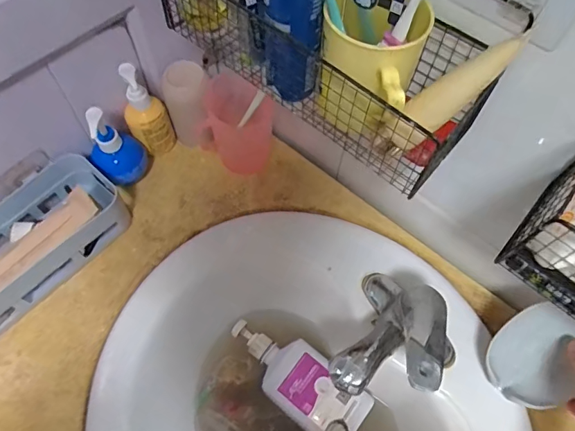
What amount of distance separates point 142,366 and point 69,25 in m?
0.390

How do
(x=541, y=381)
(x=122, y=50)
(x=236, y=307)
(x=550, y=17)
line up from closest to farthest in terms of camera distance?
1. (x=550, y=17)
2. (x=541, y=381)
3. (x=122, y=50)
4. (x=236, y=307)

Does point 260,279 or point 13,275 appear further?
point 260,279

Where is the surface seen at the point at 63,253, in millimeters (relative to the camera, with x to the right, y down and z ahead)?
(-257, 44, 489)

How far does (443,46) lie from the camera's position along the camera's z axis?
0.364 meters

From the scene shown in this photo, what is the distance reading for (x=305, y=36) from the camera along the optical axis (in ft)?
1.138

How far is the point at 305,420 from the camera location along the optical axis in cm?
50.7

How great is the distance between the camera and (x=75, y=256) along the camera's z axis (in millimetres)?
512

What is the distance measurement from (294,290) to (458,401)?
9.20 inches

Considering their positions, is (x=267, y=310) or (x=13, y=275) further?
(x=267, y=310)

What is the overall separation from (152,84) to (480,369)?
0.536 meters

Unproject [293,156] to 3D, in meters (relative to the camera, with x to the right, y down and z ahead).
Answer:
(0.008, -0.082, 0.596)

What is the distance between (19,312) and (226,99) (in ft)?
1.168

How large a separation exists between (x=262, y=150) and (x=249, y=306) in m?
0.211

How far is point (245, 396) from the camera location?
1.771 ft

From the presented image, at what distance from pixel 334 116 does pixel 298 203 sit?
9.56 inches

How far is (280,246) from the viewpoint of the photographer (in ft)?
1.873

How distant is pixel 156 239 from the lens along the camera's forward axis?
0.551m

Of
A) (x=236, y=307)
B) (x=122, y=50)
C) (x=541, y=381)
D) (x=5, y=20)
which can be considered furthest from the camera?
(x=236, y=307)

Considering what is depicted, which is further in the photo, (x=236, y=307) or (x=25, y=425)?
(x=236, y=307)

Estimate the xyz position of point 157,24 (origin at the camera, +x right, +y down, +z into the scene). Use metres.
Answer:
(-0.160, -0.235, 0.525)

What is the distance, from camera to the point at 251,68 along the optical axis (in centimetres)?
41.0

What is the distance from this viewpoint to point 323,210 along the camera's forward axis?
0.573 meters
